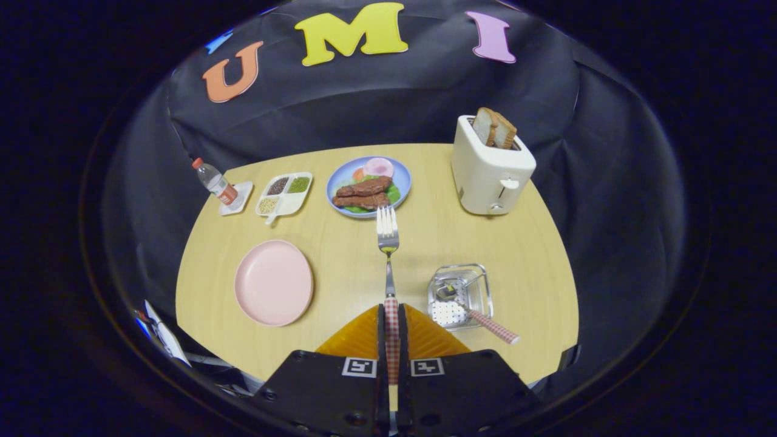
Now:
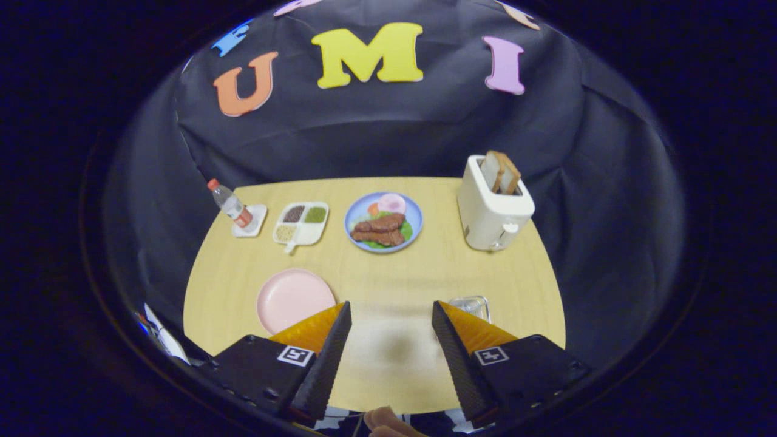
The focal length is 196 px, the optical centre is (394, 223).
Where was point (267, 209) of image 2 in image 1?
[253, 185]
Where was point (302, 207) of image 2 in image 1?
[286, 179]
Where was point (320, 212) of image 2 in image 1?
[303, 182]
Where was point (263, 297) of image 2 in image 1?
[241, 273]
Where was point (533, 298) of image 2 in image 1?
[542, 272]
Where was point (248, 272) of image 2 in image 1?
[231, 249]
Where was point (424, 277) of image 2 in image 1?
[413, 244]
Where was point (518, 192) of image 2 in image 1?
[516, 147]
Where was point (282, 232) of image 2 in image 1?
[265, 204]
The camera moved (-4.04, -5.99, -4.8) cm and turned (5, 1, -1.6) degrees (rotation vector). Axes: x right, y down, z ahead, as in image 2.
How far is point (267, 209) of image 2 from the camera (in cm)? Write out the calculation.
Match in image 1: (253, 185)
Lens distortion: too large to triangulate
Estimated depth ~ 58.8 cm
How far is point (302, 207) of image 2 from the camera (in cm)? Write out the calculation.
Match in image 1: (286, 179)
Lens distortion: too large to triangulate
Estimated depth ~ 56.8 cm
